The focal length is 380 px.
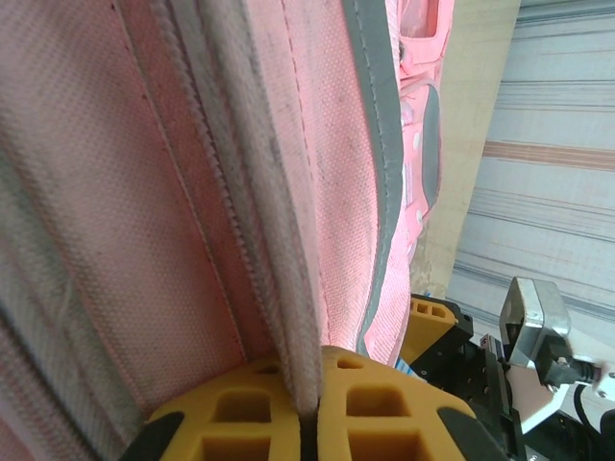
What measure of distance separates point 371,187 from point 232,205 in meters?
0.045

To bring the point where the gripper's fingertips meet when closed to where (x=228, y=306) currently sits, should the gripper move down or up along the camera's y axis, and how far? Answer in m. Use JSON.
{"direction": "up", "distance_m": 0.019}

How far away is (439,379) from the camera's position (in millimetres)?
279

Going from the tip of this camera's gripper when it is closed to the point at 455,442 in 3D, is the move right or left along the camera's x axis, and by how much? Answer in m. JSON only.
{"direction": "right", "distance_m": 0.021}

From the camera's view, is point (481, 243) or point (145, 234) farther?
point (481, 243)

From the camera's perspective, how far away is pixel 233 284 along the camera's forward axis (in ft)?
0.231

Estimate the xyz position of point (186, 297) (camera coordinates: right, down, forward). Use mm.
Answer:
(-21, 13, 68)

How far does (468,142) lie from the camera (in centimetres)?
56.0

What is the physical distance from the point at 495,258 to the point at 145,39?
28.09 inches

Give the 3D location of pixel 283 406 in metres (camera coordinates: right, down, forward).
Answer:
(-0.003, 0.031, 0.064)

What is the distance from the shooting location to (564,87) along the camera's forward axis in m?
0.596

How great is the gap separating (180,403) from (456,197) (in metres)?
0.576

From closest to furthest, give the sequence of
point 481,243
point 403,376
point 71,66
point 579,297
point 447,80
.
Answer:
point 71,66 < point 403,376 < point 447,80 < point 579,297 < point 481,243

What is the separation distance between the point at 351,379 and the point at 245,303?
0.025m

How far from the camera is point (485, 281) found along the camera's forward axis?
2.202 ft

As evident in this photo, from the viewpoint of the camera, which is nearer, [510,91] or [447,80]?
[447,80]

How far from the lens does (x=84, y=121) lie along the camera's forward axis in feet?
0.175

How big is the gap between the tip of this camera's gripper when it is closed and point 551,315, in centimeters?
17.1

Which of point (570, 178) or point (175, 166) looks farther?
point (570, 178)

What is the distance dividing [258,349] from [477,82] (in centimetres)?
57.0

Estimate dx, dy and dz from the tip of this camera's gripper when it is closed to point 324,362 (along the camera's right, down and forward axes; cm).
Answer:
(0.4, -0.6, -1.4)

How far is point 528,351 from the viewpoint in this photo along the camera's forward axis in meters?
0.206

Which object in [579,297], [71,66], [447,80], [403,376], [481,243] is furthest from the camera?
[481,243]

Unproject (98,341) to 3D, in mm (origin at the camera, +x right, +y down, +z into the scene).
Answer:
(-34, 19, 62)

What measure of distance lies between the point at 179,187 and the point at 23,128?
0.072 ft

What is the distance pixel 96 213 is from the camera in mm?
57

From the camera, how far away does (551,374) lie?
0.643 ft
